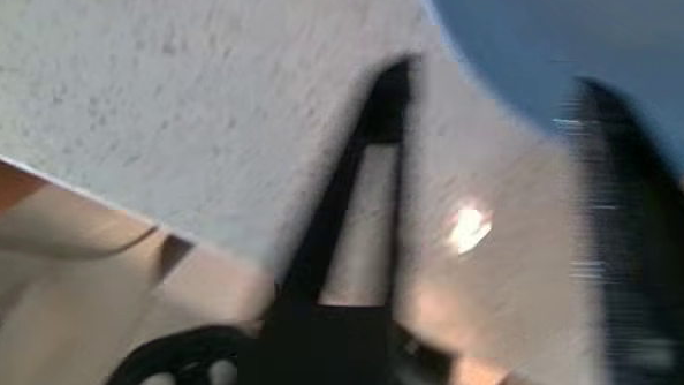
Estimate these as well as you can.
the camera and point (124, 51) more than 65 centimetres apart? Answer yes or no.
No.
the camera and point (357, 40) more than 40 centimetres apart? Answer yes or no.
No.
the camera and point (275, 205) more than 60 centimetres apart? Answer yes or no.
No.
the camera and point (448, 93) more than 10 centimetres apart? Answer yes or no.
Yes.
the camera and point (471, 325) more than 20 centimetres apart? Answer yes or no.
Yes.
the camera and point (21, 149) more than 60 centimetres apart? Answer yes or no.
No.
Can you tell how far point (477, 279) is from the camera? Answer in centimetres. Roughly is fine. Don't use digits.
Thirty-three centimetres.
